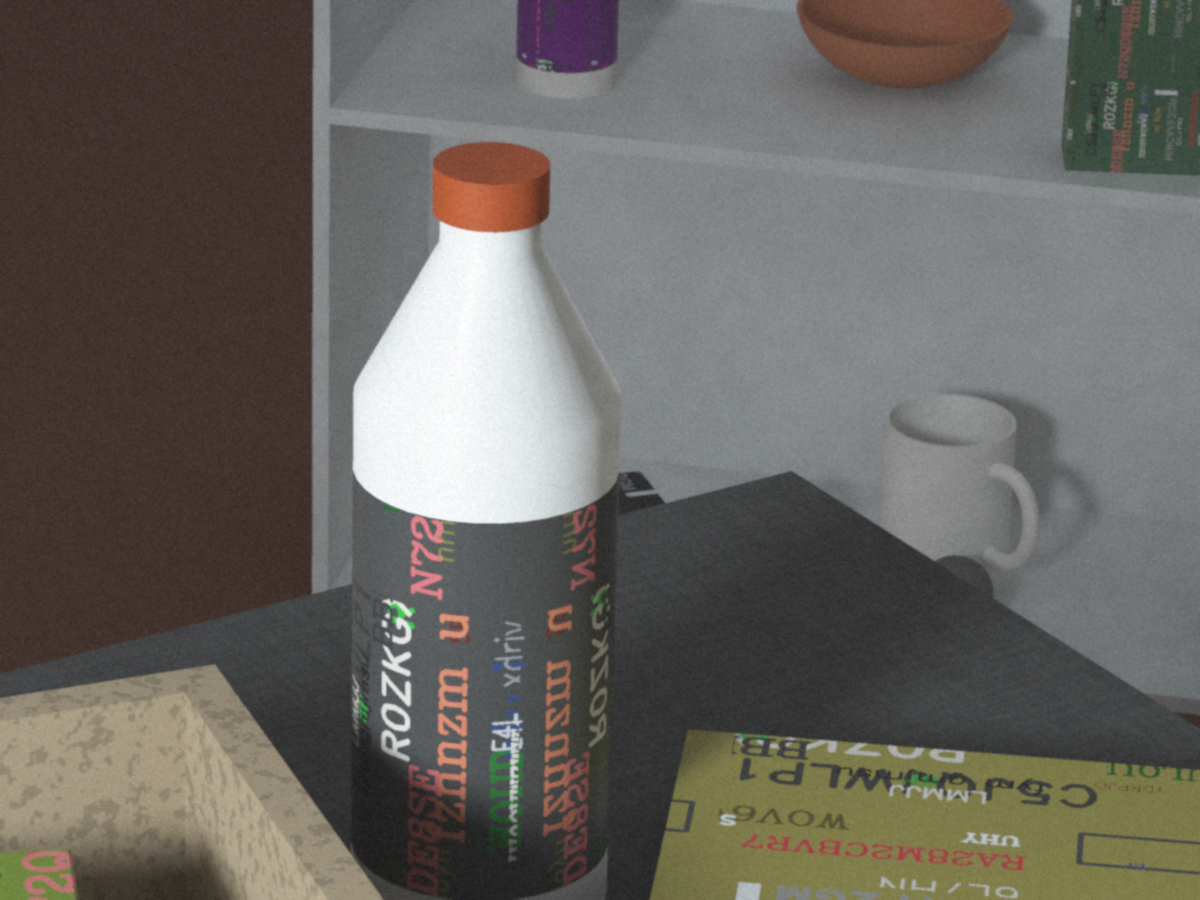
Question: The point at 528,1 — depth? Give it in metres. Leave out the unit.
Answer: 2.72

Question: The point at 608,113 farther than the point at 512,147 by? Give it in metres. Leave out the unit.
Answer: 1.46

Question: what is distance of the bottle at pixel 484,562 to the camera
Give it in metres. Leave out the unit.
Answer: 1.25

Question: What depth would a depth sensor at the camera report for the point at 819,741? Give it in metres. Leave out the unit.
Answer: 1.36

Question: I'd like the distance from the camera to the point at 884,854. Give it in metres. Leave out the unit.
Answer: 1.31

Question: What depth would a depth sensor at the camera report for the point at 533,644? Give it in metres. Leave out the unit.
Answer: 1.27

